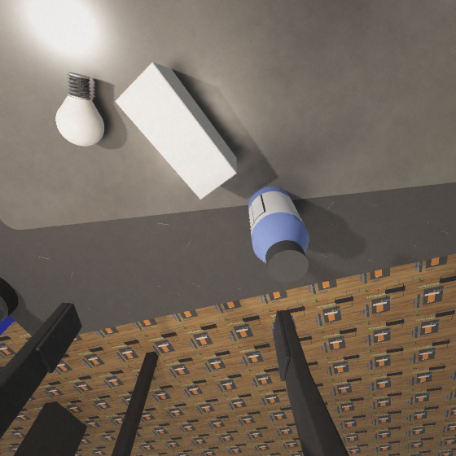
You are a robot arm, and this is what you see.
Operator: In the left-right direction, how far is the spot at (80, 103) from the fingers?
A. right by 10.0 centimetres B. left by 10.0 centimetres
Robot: B
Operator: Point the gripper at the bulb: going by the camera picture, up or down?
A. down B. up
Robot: B
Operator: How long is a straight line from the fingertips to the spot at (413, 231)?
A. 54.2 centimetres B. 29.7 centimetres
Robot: B
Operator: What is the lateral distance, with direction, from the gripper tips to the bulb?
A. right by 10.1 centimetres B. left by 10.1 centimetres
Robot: B
